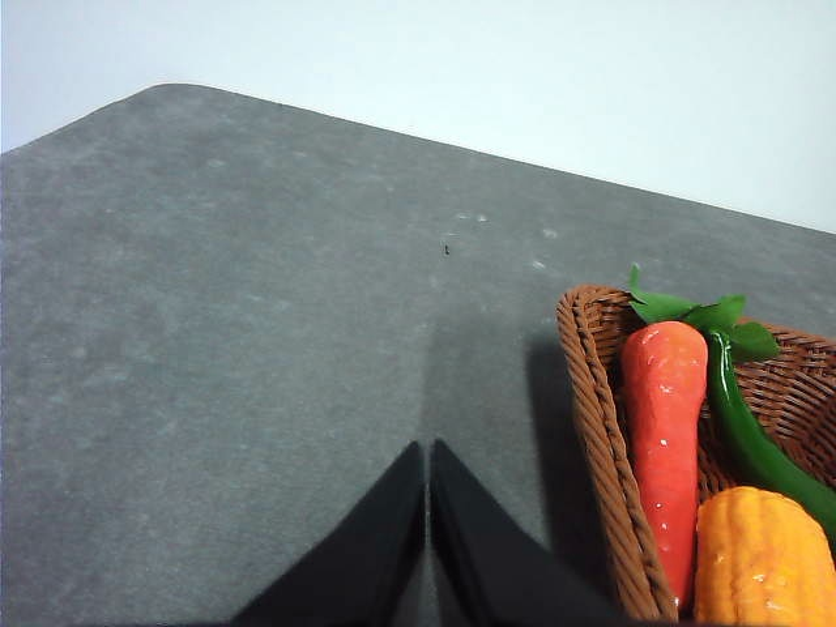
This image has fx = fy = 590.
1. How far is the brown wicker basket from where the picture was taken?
13.7 in
